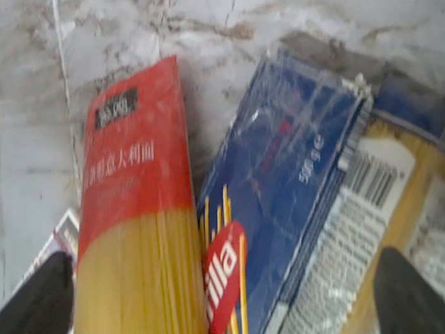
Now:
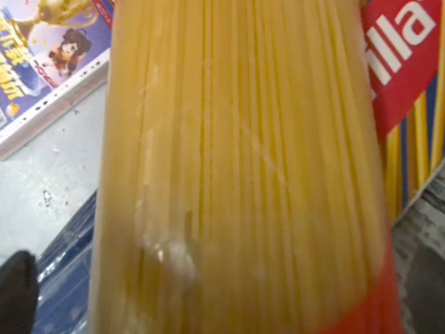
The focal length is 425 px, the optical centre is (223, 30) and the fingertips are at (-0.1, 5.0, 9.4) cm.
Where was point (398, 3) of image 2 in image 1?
[221, 244]
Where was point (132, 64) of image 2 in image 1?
[79, 328]
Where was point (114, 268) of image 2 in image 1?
out of view
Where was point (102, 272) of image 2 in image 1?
out of view
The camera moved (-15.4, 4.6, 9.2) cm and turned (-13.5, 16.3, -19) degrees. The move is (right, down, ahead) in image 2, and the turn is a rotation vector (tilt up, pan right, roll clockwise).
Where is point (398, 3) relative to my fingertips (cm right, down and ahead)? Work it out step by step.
Match in image 1: (221, 244)
Lens distortion: small
Corrected for the turn = (221, 244) rotated by (13.5, -16.3, 19) degrees = (50, 109)
Shift in x = 50 - 398 = -348 px
Pixels from centre = 50 - 223 = -173 px
Depth = (focal length * move right - pixels from centre * move ahead) / shift = (425 * (-15.4) - (-173) * 9.2) / (-348) = (-6545 - (-1591.6)) / (-348) = -4953.4 / (-348) = 14.2 cm
Right of the camera = (x - centre x) * depth / focal length = (398 - 223) * 14.2 / 425 = 5.8 cm
Down from the camera = (y - centre y) * depth / focal length = (3 - 30) * 14.2 / 425 = -0.9 cm
From the fingertips = (right, down, depth) - fingertips = (5.8, -0.9, 14.2) - (-0.1, 5.0, 9.4) = (5.9, -5.9, 4.8) cm
Between the fingers? no
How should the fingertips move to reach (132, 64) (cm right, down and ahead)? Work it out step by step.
Match in image 1: (79, 328)
Lens distortion: small
Corrected for the turn = (79, 328) rotated by (13.5, -16.3, 19) degrees = (-128, 153)
Shift in x = -128 - 132 = -260 px
Pixels from centre = -128 - 223 = -351 px
Depth = (focal length * move right - pixels from centre * move ahead) / shift = (425 * (-15.4) - (-351) * 9.2) / (-260) = (-6545 - (-3229.2)) / (-260) = -3315.8 / (-260) = 12.8 cm
Right of the camera = (x - centre x) * depth / focal length = (132 - 223) * 12.8 / 425 = -2.7 cm
Down from the camera = (y - centre y) * depth / focal length = (64 - 30) * 12.8 / 425 = 1.0 cm
From the fingertips = (right, down, depth) - fingertips = (-2.7, 1.0, 12.8) - (-0.1, 5.0, 9.4) = (-2.6, -4.0, 3.4) cm
Between the fingers? no
